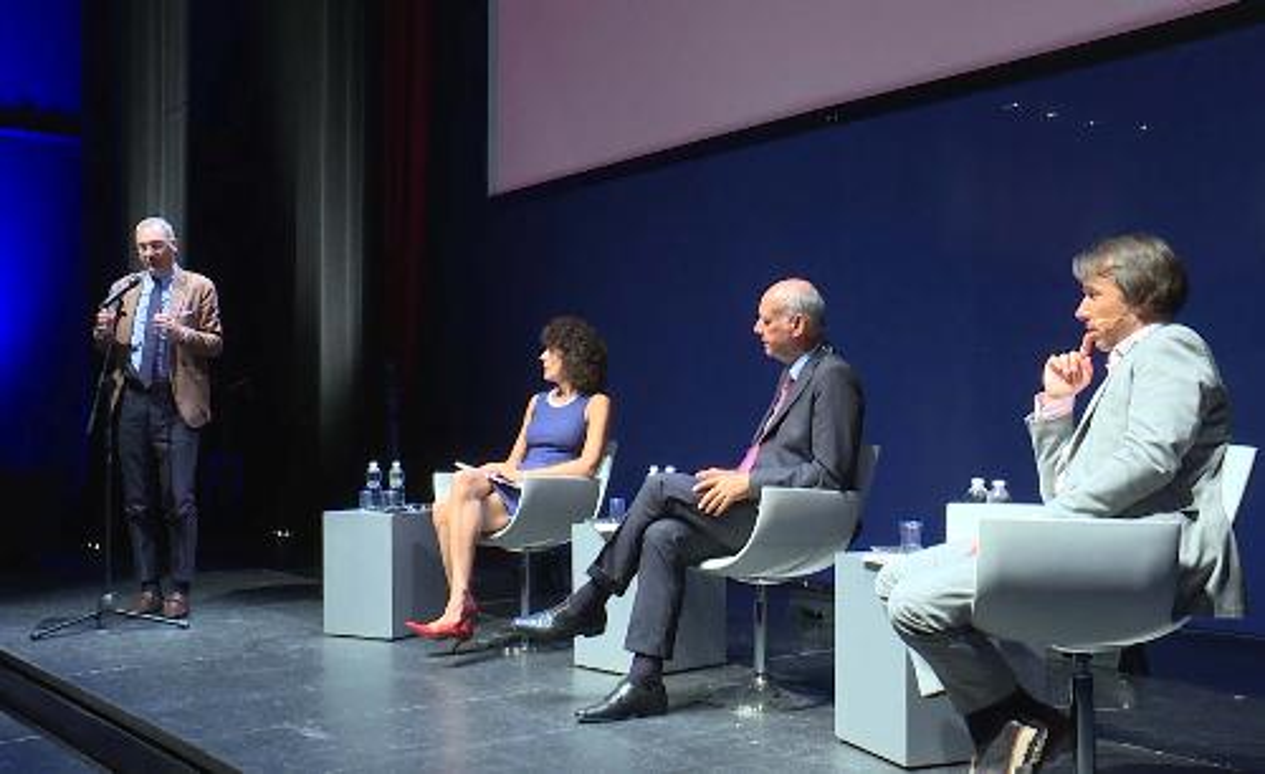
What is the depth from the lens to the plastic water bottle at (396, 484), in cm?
475.2
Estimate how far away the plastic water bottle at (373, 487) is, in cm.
483.6
